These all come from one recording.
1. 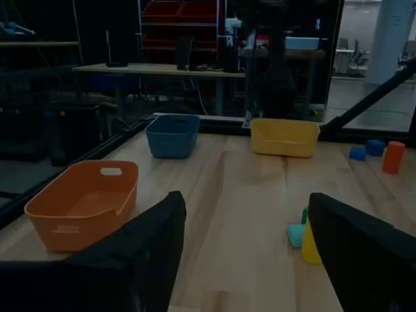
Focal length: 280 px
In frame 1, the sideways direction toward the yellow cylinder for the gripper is right.
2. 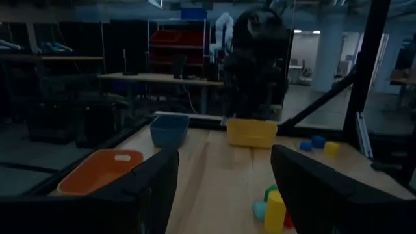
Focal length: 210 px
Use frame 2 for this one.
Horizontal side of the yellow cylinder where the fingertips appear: left
